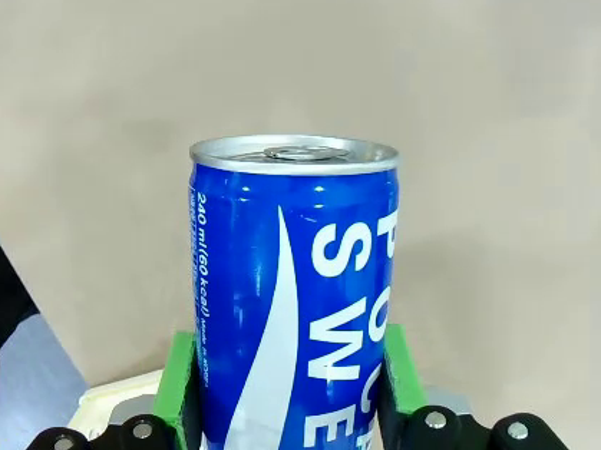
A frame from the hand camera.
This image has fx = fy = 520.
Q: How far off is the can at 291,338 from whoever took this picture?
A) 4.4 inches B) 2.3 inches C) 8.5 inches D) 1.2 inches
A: A
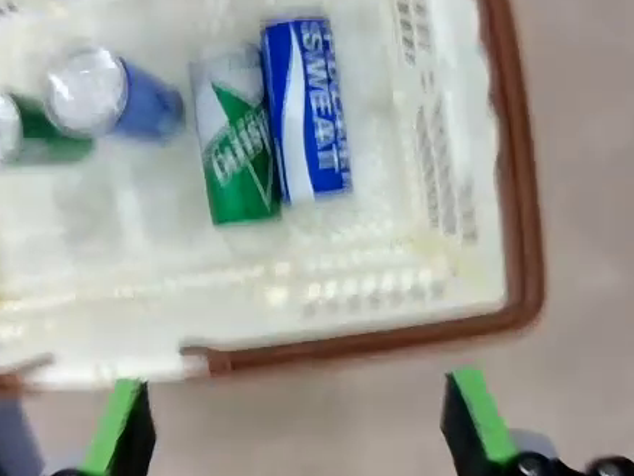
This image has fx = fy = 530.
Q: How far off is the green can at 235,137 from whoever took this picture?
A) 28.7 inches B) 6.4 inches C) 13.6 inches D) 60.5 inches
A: C
